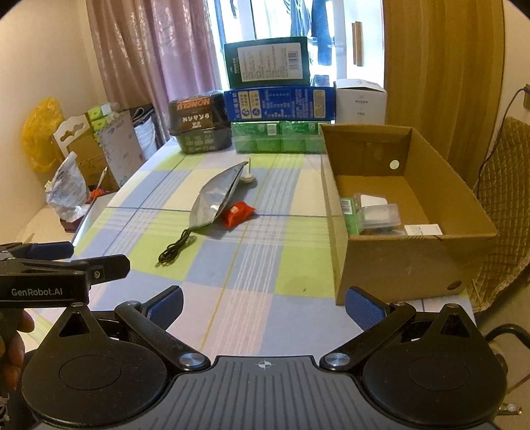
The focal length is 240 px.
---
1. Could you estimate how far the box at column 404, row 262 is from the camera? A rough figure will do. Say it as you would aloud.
two hundred forty-eight millimetres
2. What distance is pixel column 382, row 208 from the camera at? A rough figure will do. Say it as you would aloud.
three hundred sixteen millimetres
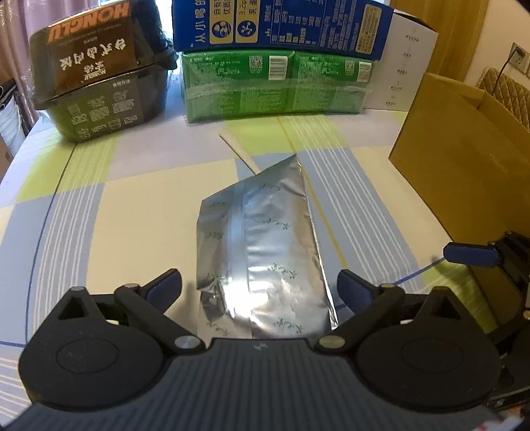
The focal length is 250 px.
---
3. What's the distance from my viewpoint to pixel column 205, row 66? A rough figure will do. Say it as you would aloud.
two hundred thirty-eight millimetres
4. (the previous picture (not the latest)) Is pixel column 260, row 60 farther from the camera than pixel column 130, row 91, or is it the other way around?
pixel column 130, row 91
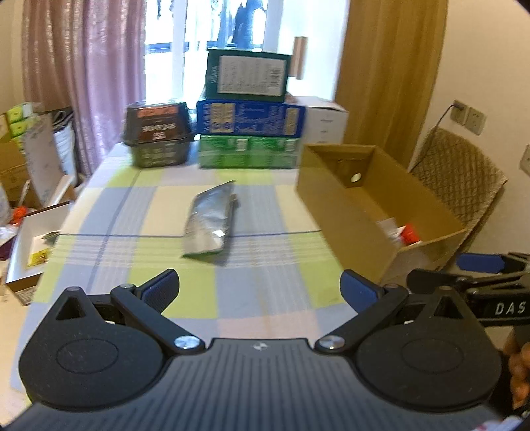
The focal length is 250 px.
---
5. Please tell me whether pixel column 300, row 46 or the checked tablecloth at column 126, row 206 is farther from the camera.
pixel column 300, row 46
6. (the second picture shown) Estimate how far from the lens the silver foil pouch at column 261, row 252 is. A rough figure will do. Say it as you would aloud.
one hundred thirty-two millimetres
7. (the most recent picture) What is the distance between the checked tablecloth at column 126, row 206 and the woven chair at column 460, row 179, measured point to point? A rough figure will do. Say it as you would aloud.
one thousand sixty-six millimetres
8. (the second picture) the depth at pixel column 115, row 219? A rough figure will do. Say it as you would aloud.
two hundred one millimetres
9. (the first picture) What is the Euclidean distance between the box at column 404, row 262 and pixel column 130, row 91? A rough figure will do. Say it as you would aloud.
two thousand eighty-five millimetres
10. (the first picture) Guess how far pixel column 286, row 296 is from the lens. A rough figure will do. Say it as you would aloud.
three hundred forty-two millimetres
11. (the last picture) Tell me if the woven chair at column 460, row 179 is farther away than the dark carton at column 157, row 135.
yep
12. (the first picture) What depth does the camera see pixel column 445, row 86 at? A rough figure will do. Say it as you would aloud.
five hundred fifty-three millimetres
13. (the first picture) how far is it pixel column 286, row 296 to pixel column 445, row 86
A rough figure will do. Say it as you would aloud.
eight hundred thirty-two millimetres
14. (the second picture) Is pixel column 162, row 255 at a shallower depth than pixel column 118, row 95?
yep
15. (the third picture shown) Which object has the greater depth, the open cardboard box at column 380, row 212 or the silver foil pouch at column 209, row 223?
the open cardboard box
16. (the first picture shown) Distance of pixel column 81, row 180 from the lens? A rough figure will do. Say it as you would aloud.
one thousand thirty millimetres
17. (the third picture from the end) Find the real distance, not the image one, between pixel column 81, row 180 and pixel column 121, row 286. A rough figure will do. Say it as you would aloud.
one thousand twenty-nine millimetres
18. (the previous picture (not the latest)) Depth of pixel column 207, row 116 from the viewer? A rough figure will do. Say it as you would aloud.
two hundred ninety-one millimetres
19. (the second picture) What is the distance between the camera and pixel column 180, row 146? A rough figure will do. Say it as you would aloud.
two hundred sixty-eight millimetres
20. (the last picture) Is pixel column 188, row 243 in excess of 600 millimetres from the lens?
nope
